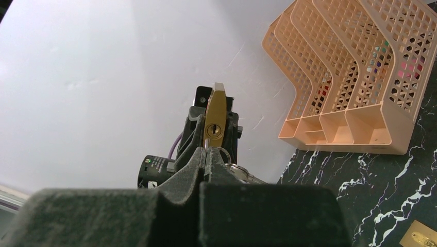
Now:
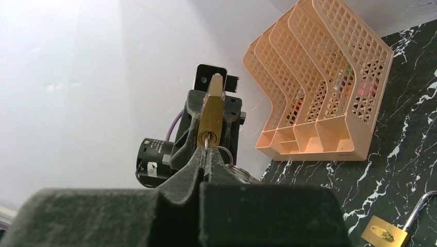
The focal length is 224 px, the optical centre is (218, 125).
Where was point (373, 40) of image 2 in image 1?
[418, 9]
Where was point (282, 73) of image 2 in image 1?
[306, 56]
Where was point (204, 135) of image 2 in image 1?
moved
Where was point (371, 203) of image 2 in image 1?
[412, 204]
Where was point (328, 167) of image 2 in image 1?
[359, 160]
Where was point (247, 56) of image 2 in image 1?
[266, 38]
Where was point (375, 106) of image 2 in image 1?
[419, 90]
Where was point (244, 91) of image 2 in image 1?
[264, 77]
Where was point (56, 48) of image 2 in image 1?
[72, 47]
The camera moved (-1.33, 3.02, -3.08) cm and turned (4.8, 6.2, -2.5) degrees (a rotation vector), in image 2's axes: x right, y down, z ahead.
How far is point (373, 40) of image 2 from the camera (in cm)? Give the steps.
In image 1: (418, 9)
Lens distortion: small
Without the rotation = (418, 9) rotated by (-4.8, -6.2, 2.5) degrees = (376, 47)
Shift in y = 47 - 40 = 7 px, too small to triangulate
Depth by eye: about 54.9 cm
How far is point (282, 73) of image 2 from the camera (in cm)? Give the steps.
In image 1: (306, 56)
Lens distortion: small
Without the rotation = (306, 56) rotated by (-4.8, -6.2, 2.5) degrees = (280, 81)
Shift in y = 81 - 73 = 8 px, too small to triangulate
Depth by eye: about 74.2 cm
